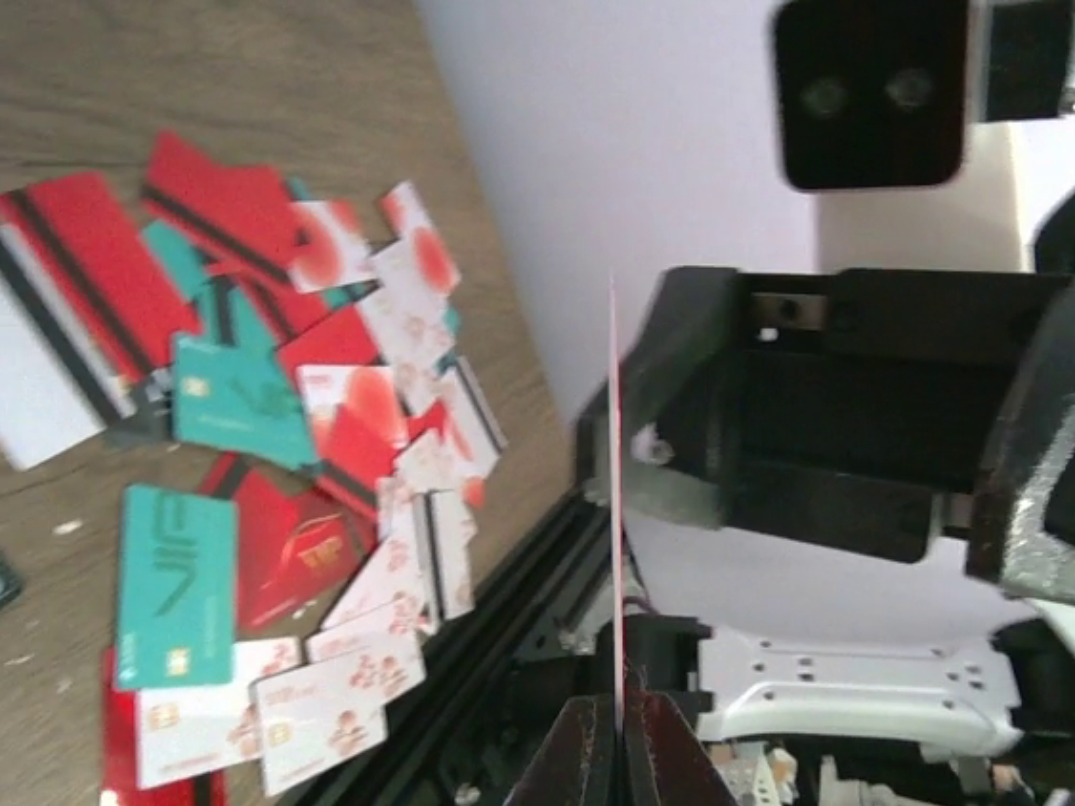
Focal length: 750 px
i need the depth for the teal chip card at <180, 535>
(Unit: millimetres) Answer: Its depth is about 333 millimetres.
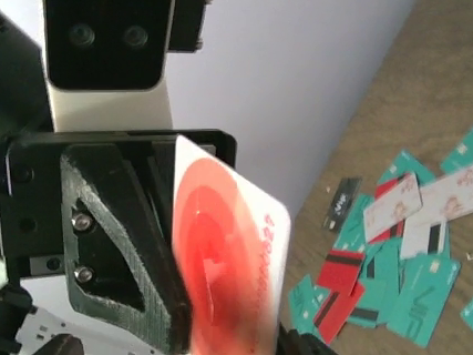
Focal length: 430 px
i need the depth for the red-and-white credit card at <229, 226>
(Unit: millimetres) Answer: Its depth is about 81 millimetres.
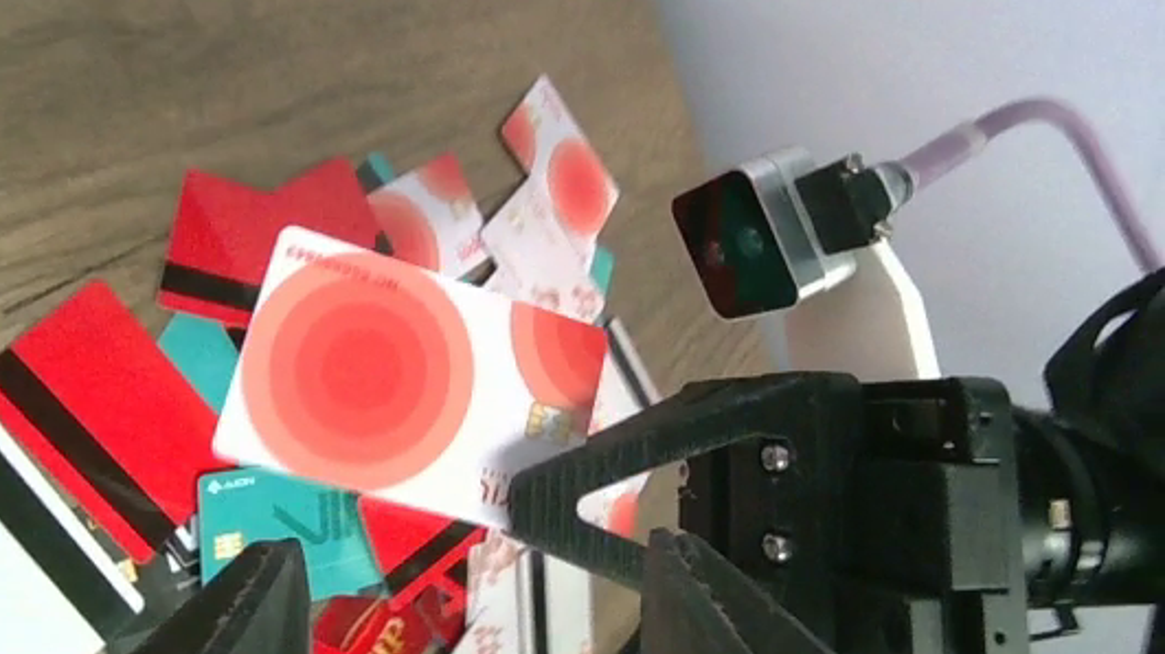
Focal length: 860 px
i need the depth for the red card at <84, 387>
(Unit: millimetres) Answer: Its depth is about 288 millimetres.
